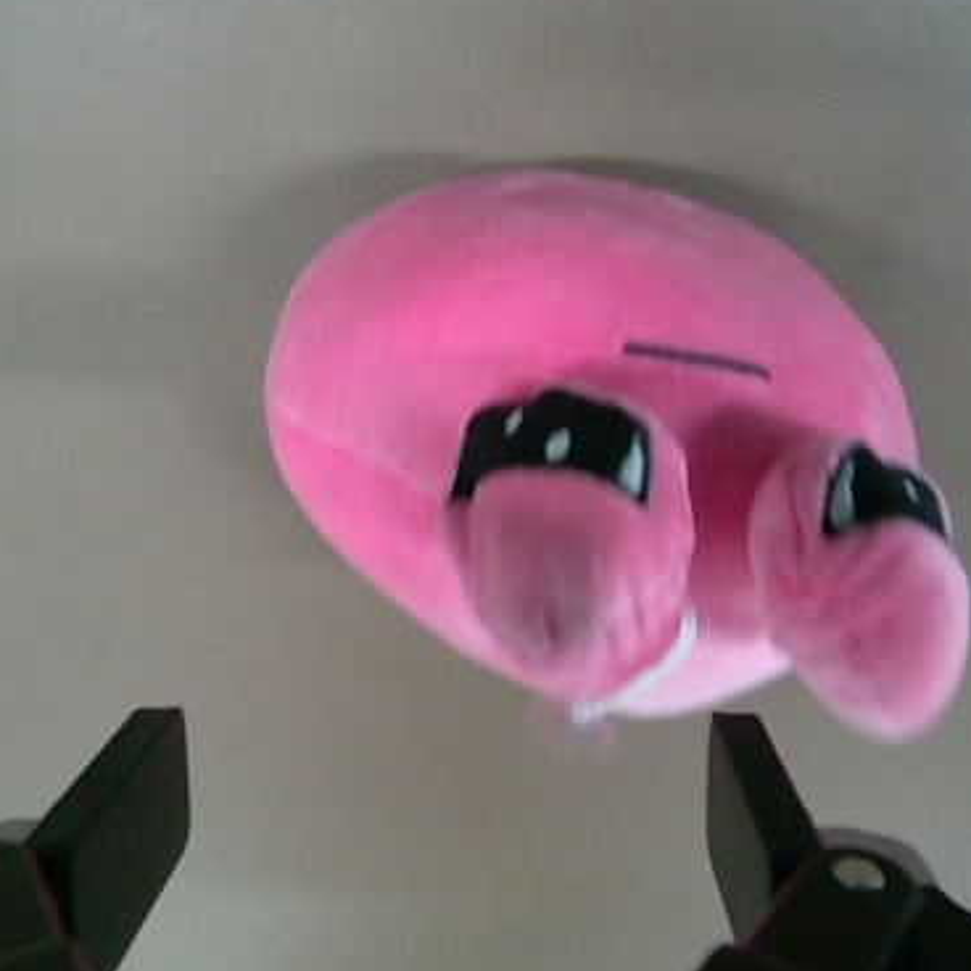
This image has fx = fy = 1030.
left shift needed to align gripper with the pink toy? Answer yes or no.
No.
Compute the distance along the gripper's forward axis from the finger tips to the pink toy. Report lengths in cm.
3.1 cm.
